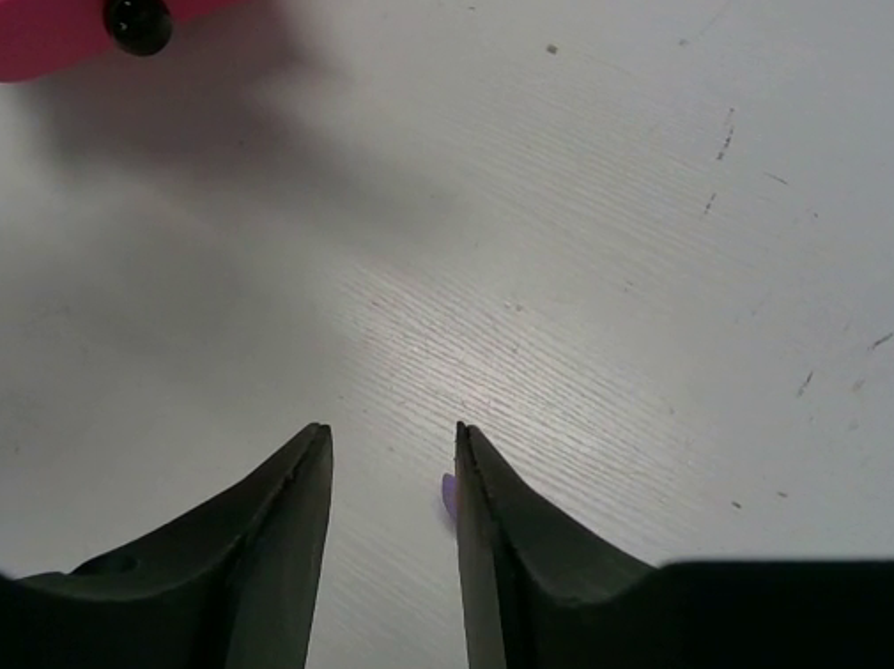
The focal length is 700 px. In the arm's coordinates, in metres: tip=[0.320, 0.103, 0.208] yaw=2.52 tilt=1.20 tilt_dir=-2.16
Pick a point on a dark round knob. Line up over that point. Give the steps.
Dark round knob: pixel (135, 16)
Going straight down, the gripper lands at: (444, 522)
Gap right in the picture ≈ -0.137 m
Gap up in the picture ≈ 0.218 m
Picture right, in the arm's axes = (cos(yaw), sin(yaw)) = (cos(2.52), sin(2.52)) = (-0.813, 0.582)
Picture up, in the arm's axes = (-sin(yaw), cos(yaw)) = (-0.582, -0.813)
Move = gap right * picture right + gap up * picture up = -0.137 * (-0.813, 0.582) + 0.218 * (-0.582, -0.813) = (-0.015, -0.257) m
New position = tip + move = (0.320, 0.103) + (-0.015, -0.257) = (0.305, -0.154) m
Distance to move = sqrt((-0.015)^2 + (-0.257)^2) = 0.257 m
Already lined up (within 0.02 m)? 0.257 >= 0.02, so no
